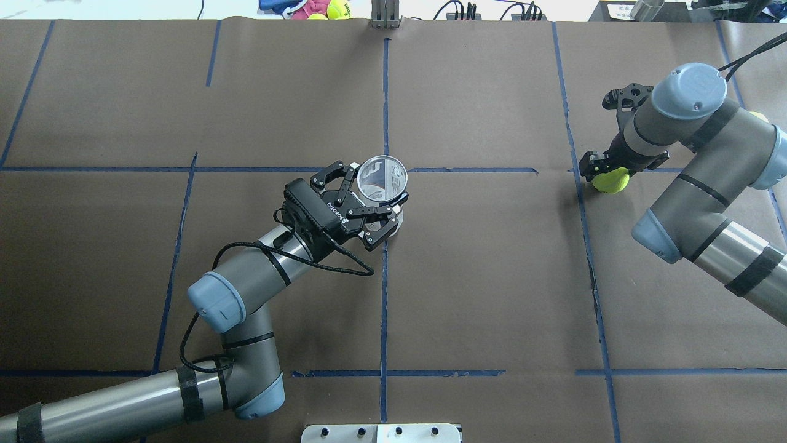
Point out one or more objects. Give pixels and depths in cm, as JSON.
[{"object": "white tennis ball can", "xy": [382, 178], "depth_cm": 74.7}, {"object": "yellow ball among toys", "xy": [337, 10], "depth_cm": 111.3}, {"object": "pink and blue toy pile", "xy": [290, 10], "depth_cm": 116.3}, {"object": "aluminium frame post", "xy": [384, 13], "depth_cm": 99.0}]
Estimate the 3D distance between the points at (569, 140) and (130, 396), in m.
0.899
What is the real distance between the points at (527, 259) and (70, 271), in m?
0.873
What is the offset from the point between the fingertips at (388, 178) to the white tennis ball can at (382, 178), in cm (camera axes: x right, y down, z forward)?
-1.3, -0.7, 6.9
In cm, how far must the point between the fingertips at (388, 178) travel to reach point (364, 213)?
8.4
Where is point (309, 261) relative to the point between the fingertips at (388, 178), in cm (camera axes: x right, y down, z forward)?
-10.7, 12.1, -9.2
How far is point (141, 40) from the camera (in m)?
1.017
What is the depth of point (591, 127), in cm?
93.6
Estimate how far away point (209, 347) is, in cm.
76.7
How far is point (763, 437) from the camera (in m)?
0.730
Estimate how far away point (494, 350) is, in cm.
77.0
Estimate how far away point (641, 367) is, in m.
0.763
